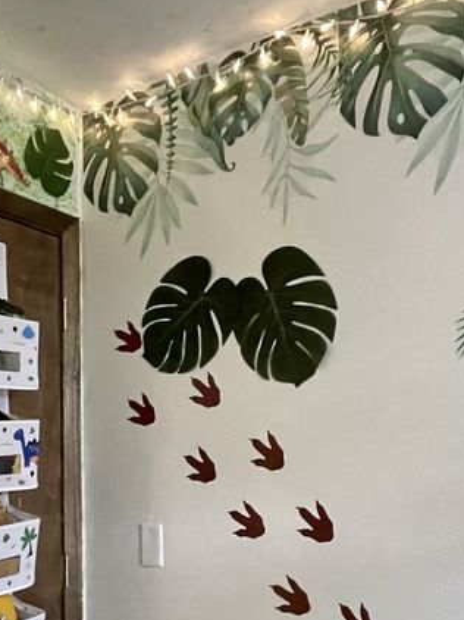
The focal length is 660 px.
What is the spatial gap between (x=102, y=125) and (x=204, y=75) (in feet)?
1.21

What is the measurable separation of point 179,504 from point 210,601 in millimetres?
270

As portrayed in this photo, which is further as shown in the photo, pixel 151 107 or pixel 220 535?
pixel 151 107

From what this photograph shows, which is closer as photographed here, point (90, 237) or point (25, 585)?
point (25, 585)

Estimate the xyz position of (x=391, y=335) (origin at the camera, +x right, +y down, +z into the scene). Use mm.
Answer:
(355, 70, 1516)

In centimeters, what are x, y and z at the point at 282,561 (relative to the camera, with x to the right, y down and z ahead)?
(12, 62, 154)

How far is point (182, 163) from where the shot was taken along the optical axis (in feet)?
6.29

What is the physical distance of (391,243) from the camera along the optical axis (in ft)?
5.12

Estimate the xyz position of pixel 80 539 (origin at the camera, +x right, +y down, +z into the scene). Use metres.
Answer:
(-0.45, 0.68, 1.86)

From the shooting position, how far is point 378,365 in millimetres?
1516

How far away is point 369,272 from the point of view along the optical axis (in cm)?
157

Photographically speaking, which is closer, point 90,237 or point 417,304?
point 417,304

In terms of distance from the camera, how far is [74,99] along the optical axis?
2113mm

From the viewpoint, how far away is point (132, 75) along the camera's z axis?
199cm

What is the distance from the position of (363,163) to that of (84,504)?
3.92 feet

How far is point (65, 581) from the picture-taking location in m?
1.80

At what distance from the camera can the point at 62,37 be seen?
1810 mm

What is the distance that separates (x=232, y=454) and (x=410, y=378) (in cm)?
49

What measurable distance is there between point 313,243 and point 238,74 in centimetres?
52

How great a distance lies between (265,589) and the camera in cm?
155

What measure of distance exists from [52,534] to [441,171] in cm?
136
